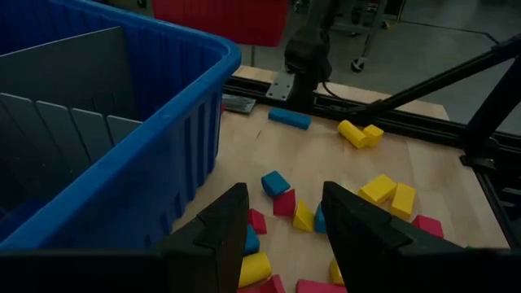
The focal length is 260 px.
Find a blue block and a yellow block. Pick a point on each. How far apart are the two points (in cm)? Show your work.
Blue block: pixel (288, 117), depth: about 56.7 cm
Yellow block: pixel (348, 129), depth: about 53.5 cm
Gap in the image plane: about 12.1 cm
Depth gap = 56.7 - 53.5 = 3.2 cm
Total distance = sqrt(gap in the image plane^2 + depth gap^2) = sqrt(12.1^2 + 3.2^2) = 12.5 cm
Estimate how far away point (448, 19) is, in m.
3.985
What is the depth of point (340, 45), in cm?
302.2
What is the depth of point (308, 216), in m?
0.382
